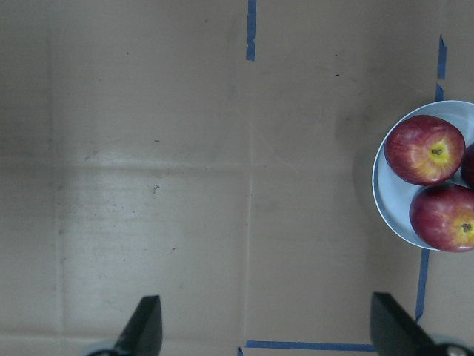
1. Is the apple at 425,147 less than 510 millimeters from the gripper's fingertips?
Yes.
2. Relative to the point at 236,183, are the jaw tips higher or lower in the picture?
Lower.
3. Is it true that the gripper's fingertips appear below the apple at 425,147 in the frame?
Yes.
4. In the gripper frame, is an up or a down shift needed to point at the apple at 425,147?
Up.
